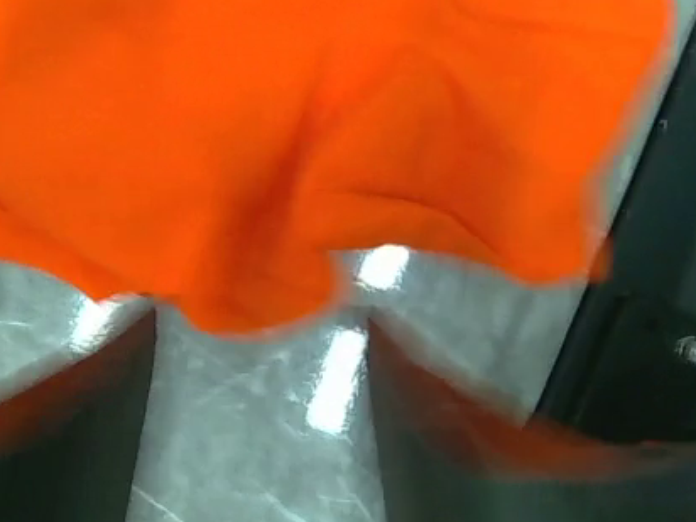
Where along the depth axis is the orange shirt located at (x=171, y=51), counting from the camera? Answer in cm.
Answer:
25.2 centimeters.
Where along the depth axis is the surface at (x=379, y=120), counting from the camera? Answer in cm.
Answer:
27.3 centimeters.
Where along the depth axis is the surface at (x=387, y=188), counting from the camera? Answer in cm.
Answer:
27.6 centimeters.
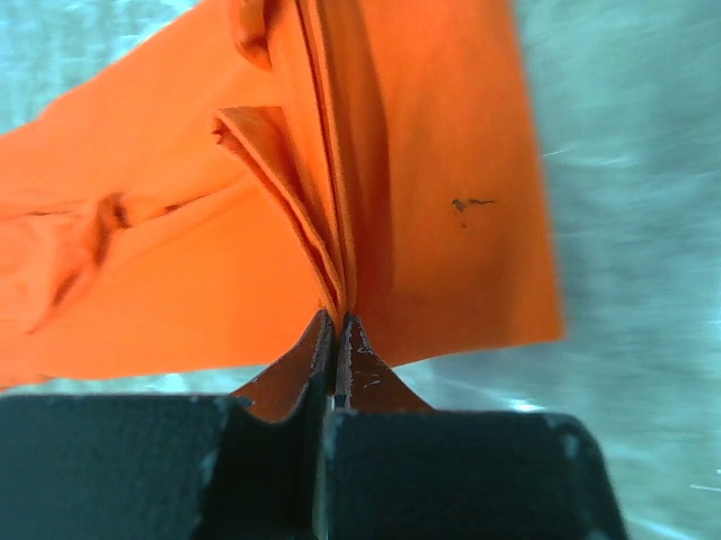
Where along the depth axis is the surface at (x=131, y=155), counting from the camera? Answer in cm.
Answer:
28.7 centimeters.
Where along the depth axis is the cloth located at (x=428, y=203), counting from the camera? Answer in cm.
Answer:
19.3 centimeters.
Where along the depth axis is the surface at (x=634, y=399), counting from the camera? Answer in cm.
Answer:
16.8 centimeters.
